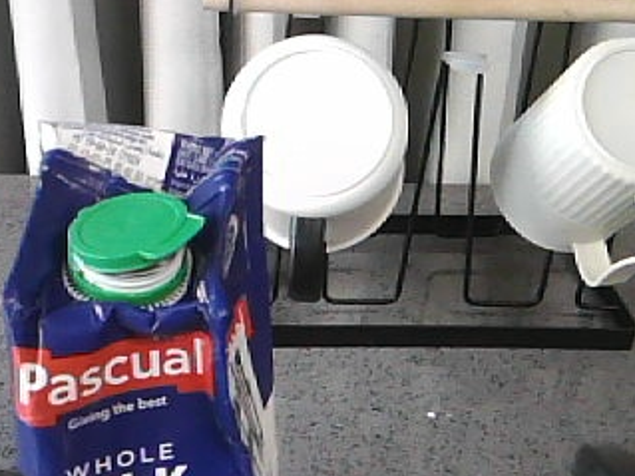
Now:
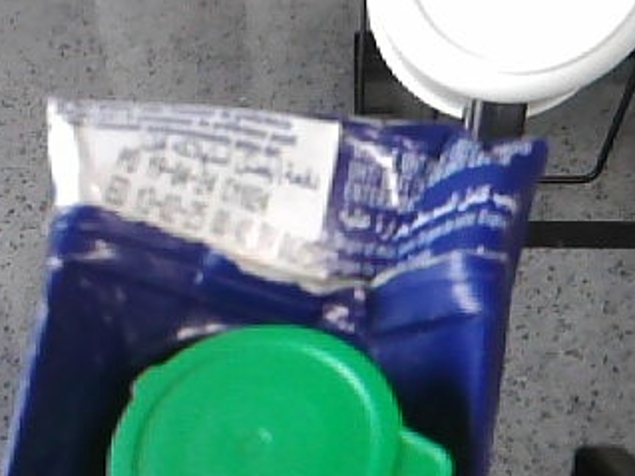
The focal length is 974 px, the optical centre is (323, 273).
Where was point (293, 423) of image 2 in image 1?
[144, 215]
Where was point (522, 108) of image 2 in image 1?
[322, 222]
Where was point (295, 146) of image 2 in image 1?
[153, 140]
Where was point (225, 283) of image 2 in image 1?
[119, 185]
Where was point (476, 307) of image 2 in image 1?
[226, 188]
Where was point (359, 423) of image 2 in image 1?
[171, 212]
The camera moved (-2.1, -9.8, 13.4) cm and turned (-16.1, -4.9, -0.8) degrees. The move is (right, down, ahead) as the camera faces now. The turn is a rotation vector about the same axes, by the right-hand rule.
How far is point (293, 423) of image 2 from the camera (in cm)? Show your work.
In image 1: (144, 215)
Lens distortion: small
With the camera's turn undone = (144, 215) rotated by (16.1, 4.9, 0.8) degrees = (224, -72)
Parallax in y = -72 - 423 = -495 px
Pixels from centre = -72 - 273 = -345 px
Depth = (focal length × move down - pixels from centre × move ahead) / parallax = (974 × (-9.8) - (-345) × 13.4) / (-495) = (-9545.2 - (-4623)) / (-495) = -4922.2 / (-495) = 9.9 cm
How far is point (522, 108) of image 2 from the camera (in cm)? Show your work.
In image 1: (322, 222)
Lens distortion: small
With the camera's turn undone = (322, 222) rotated by (16.1, 4.9, 0.8) degrees = (411, -65)
Parallax in y = -65 - 108 = -173 px
Pixels from centre = -65 - 273 = -338 px
Depth = (focal length × move down - pixels from centre × move ahead) / parallax = (974 × (-9.8) - (-338) × 13.4) / (-173) = (-9545.2 - (-4529.2)) / (-173) = -5016 / (-173) = 29.0 cm
